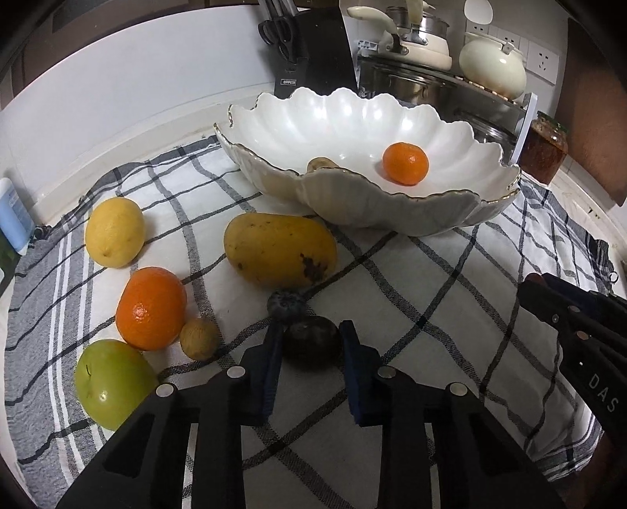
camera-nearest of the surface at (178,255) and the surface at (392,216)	The surface at (392,216)
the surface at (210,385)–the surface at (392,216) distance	11.8 cm
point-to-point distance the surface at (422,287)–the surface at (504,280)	8.5 cm
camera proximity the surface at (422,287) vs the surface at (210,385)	The surface at (210,385)
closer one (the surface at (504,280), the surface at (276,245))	The surface at (276,245)
